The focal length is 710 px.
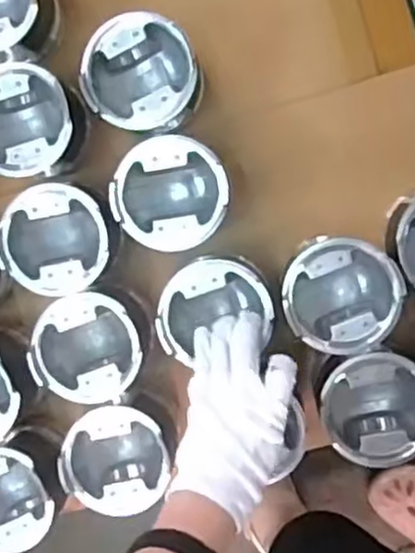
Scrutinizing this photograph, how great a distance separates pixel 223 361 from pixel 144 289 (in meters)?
0.16

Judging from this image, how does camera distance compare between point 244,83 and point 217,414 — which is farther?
point 244,83

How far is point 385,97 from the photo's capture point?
68.1cm

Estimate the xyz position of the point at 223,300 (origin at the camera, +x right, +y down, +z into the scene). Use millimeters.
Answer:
(15, 22, 672)

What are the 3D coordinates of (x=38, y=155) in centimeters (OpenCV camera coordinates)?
(-15.0, -10.8, 62.0)

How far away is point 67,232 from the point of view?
66.9 centimetres

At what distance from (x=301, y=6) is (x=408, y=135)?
161 mm

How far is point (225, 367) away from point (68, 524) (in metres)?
0.66

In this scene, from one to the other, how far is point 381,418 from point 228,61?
37.0 cm

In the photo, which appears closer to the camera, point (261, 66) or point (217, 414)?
point (217, 414)

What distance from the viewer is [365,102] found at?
0.69 meters

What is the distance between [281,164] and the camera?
0.70 metres

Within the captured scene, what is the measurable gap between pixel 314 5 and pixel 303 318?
0.30m

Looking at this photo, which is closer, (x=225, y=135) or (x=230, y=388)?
(x=230, y=388)

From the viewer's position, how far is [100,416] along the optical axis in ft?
2.11

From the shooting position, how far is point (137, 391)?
0.67 m

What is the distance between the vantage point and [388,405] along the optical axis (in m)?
0.66

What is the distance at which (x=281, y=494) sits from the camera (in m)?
0.98

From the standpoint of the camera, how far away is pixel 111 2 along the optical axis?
0.70m

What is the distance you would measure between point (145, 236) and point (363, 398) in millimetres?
257

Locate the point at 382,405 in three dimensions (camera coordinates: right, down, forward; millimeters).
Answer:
(160, 119, 664)
